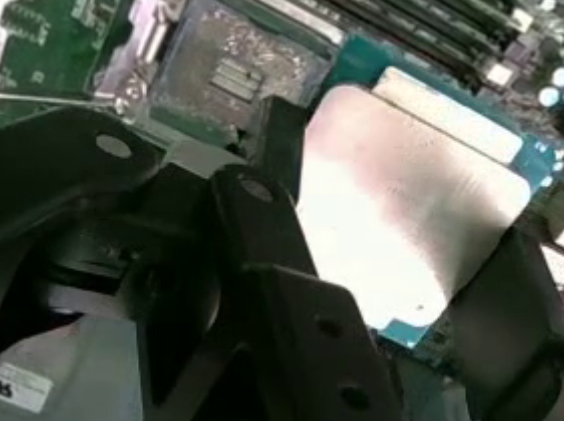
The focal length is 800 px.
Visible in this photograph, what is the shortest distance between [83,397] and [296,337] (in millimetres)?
218

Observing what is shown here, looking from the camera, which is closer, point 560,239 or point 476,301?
point 476,301

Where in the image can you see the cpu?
(408, 203)

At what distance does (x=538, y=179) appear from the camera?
0.15 meters

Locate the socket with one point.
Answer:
(221, 65)

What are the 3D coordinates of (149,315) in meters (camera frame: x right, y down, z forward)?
(-0.019, 0.015, 0.113)

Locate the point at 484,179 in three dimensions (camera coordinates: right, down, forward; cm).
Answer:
(3.8, -0.6, 14.7)

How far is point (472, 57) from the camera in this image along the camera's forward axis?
0.31 m

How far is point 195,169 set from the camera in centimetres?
12.5

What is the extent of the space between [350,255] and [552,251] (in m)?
0.19

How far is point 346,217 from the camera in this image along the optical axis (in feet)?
0.50

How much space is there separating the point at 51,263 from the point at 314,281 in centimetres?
3.5

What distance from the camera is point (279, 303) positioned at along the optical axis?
0.289ft

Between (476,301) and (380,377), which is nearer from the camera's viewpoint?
(380,377)

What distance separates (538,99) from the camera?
31.7cm

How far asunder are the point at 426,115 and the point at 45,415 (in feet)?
0.61

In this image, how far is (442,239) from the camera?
154 millimetres

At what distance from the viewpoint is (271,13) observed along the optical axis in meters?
0.31
